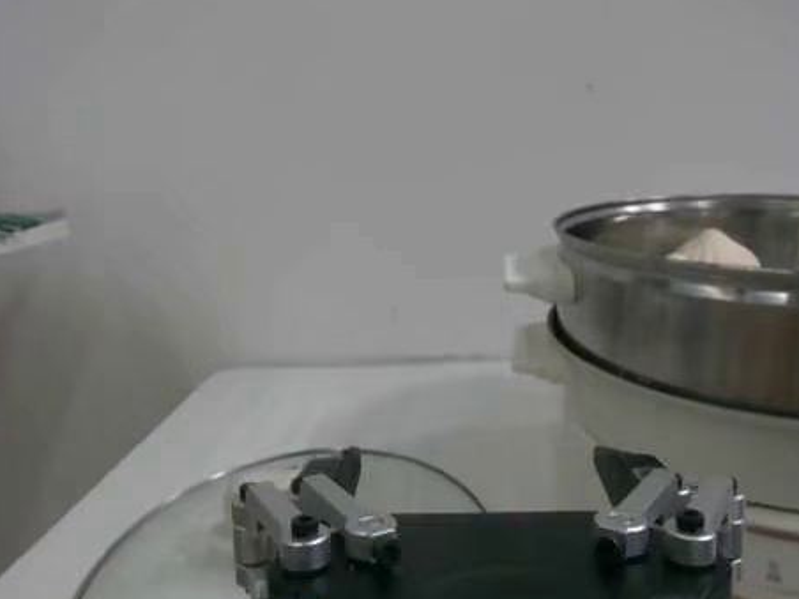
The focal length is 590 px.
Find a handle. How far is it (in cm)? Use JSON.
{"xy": [536, 272], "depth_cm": 37.9}
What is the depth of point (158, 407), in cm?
78.6
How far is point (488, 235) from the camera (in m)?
0.699
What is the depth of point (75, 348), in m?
0.759
